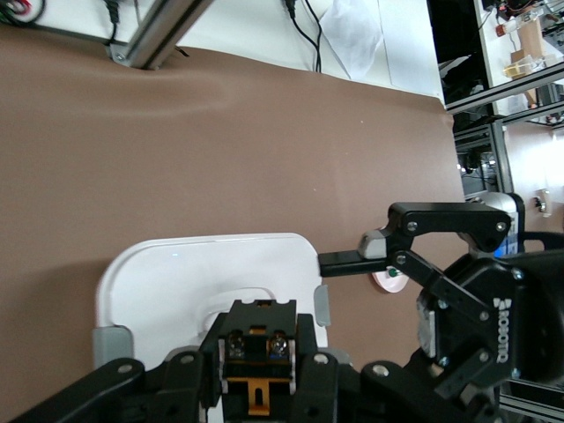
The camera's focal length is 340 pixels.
[request] Distance from camera to point (140, 150) minus distance to the box seen at (176, 282): what is it in millimetres?
[reply] 143 millimeters
[request] Distance from camera to point (17, 389) minus distance to the orange switch seen at (257, 391): what is it in millimetres?
[reply] 287 millimeters
[request] Distance from camera to point (330, 131) minus distance to point (103, 250): what is it in millimetres?
[reply] 352 millimeters
[request] Distance from camera to point (429, 178) minus distance to point (439, 310): what is it in millimetres?
[reply] 931 millimeters
[request] depth of point (441, 308)
Answer in millimetres.
[reply] 208 millimeters
[request] Can you measure point (330, 131) to the orange switch seen at (257, 391) in millimetres?
[reply] 775 millimeters
[request] What's the straight distance from point (140, 150) over to the box seen at (176, 282) in millimetres?
[reply] 253 millimeters
